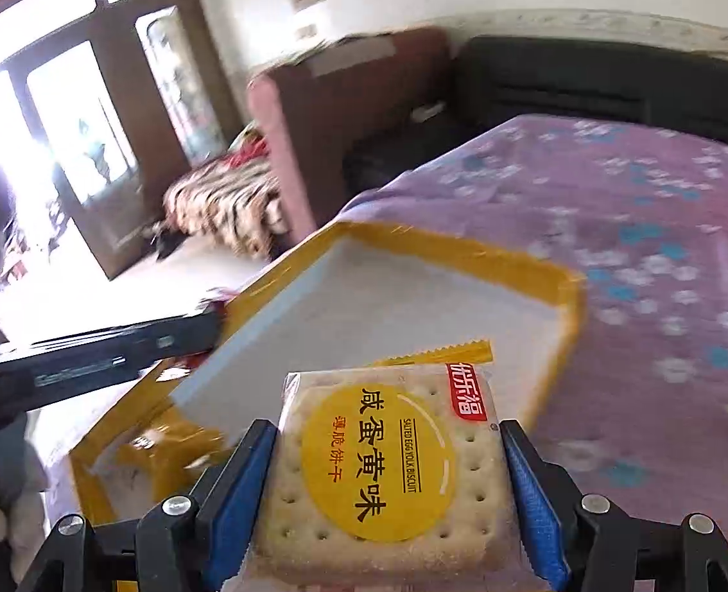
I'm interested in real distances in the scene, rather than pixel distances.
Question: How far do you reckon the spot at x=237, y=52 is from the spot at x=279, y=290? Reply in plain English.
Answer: It comes to 10.6 feet.

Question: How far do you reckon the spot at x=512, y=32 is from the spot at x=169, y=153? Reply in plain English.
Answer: It comes to 8.4 feet.

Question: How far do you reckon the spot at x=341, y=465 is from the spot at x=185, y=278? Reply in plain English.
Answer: It comes to 7.7 feet.

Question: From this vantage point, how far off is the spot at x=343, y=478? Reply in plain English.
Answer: 0.3 feet.

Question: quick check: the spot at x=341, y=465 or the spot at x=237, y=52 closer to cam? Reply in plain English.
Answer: The spot at x=341, y=465 is nearer.

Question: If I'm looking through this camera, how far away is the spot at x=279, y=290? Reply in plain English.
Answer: The spot at x=279, y=290 sits about 1.1 feet away.

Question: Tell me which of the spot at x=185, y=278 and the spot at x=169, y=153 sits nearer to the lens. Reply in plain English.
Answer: The spot at x=185, y=278 sits closer.

